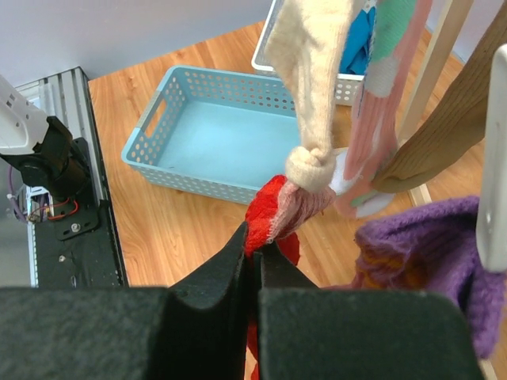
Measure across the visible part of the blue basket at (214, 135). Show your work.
Physical size ~ 21.9 cm
Edges: (200, 194), (227, 71)
Size in pixels = sqrt((227 - 200)**2 + (194 - 71)**2) = 126 px
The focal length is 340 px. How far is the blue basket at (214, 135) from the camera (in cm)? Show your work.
Depth = focal length * physical size / size in pixels = 340 * 21.9 / 126 = 59.1 cm
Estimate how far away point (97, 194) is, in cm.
58.2
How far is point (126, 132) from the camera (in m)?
0.647
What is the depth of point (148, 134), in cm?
61.4
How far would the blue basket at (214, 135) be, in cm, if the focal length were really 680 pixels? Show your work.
Depth = focal length * physical size / size in pixels = 680 * 21.9 / 126 = 118.2 cm
